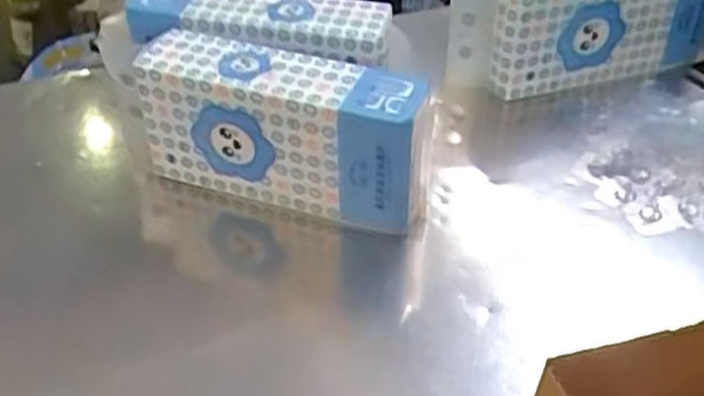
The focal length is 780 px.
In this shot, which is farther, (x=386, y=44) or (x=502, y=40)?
(x=502, y=40)

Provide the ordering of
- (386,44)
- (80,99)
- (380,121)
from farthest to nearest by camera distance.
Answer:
1. (80,99)
2. (386,44)
3. (380,121)

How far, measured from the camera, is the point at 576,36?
1.03m

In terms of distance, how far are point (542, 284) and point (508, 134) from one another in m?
0.26

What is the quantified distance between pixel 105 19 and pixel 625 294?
804 millimetres

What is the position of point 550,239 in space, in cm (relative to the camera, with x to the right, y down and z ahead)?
(27.2, 5.7, 106.2)

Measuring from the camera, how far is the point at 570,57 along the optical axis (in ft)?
3.65

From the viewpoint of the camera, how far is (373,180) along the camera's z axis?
2.722ft

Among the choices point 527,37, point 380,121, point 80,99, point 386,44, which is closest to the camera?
point 380,121

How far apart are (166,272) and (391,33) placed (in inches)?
18.16

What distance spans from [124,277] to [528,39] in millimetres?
655

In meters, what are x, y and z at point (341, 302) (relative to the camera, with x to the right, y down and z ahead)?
(-0.012, 0.125, 0.930)

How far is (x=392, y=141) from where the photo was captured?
79.3 cm

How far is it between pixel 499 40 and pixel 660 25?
0.795 ft

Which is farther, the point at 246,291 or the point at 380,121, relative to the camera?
the point at 246,291

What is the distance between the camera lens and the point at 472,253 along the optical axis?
1.21m

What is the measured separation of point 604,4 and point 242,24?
52.6cm

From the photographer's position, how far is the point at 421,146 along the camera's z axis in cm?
82.3

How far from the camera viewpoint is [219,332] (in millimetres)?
1093

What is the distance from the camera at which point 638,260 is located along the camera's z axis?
3.168ft

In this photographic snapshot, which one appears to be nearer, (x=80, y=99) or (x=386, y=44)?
(x=386, y=44)

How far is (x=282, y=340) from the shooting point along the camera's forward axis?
1.06 meters

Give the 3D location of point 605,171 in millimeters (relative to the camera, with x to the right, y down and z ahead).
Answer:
(308, -33, 942)
